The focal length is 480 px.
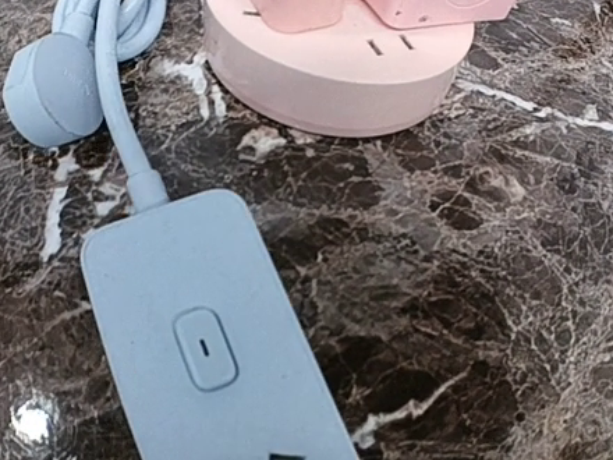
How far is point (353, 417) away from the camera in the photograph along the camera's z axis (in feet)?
0.410

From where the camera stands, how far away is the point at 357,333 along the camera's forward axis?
0.444 ft

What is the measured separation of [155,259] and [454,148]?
116mm

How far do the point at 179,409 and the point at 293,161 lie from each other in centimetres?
9.0

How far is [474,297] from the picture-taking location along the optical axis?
0.478 feet

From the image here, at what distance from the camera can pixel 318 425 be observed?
9.7 centimetres

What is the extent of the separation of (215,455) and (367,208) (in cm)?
9.1

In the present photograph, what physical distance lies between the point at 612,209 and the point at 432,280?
0.095 metres

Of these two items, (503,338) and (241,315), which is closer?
(241,315)

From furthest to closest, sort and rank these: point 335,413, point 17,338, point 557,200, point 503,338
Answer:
point 557,200, point 503,338, point 17,338, point 335,413

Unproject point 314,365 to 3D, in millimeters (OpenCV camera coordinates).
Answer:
(2, 30, 102)

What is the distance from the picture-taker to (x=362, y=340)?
5.30 inches

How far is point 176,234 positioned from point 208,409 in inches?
1.64

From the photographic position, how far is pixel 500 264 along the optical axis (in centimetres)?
15.2

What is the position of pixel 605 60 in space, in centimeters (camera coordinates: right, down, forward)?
(16.4, -9.5, 21.8)

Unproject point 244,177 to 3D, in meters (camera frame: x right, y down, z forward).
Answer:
(-0.020, -0.017, 0.152)

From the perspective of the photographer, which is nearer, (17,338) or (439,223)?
(17,338)

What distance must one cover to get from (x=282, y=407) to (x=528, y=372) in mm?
87

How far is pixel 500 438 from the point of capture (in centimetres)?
12.7

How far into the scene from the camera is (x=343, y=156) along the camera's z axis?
161mm

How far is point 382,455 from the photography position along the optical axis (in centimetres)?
12.1

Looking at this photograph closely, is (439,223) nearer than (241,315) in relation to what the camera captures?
No

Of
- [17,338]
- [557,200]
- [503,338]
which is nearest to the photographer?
[17,338]
